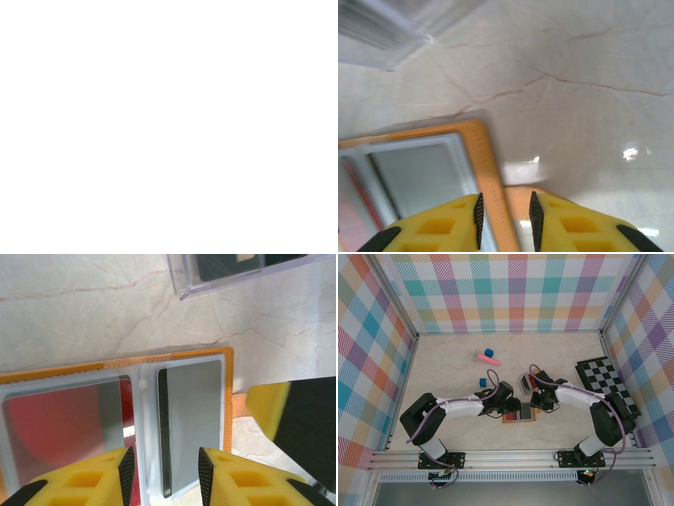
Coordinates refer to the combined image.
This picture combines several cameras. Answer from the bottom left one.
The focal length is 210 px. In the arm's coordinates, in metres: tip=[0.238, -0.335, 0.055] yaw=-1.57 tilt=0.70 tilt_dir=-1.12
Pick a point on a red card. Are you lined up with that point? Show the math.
Red card: at (58, 422)
Going straight down, the gripper lands at: (137, 438)
Error right in the picture: about -0.038 m
Error up in the picture: about 0.017 m
Picture right, in the arm's axes = (cos(yaw), sin(yaw)) = (cos(-1.57), sin(-1.57)) = (0.001, -1.000)
Picture up, in the arm's axes = (-sin(yaw), cos(yaw)) = (1.000, 0.001)
Move = error right * picture right + error up * picture up = -0.038 * (0.001, -1.000) + 0.017 * (1.000, 0.001) = (0.017, 0.038) m
New position = tip + move = (0.238, -0.335) + (0.017, 0.038) = (0.255, -0.297) m
Length of the move = sqrt(0.017^2 + 0.038^2) = 0.042 m
Lined up (within 0.02 m)? 0.042 >= 0.02, so no
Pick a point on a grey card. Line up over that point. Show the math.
Grey card: at (197, 411)
Going straight down, the gripper lands at: (137, 438)
Error right in the picture: about 0.045 m
Error up in the picture: about 0.007 m
Picture right, in the arm's axes = (cos(yaw), sin(yaw)) = (cos(-1.57), sin(-1.57)) = (0.001, -1.000)
Picture up, in the arm's axes = (-sin(yaw), cos(yaw)) = (1.000, 0.001)
Move = error right * picture right + error up * picture up = 0.045 * (0.001, -1.000) + 0.007 * (1.000, 0.001) = (0.007, -0.045) m
New position = tip + move = (0.238, -0.335) + (0.007, -0.045) = (0.245, -0.380) m
Length of the move = sqrt(0.007^2 + (-0.045)^2) = 0.046 m
Lined up to begin with (within 0.02 m)? 0.046 >= 0.02, so no
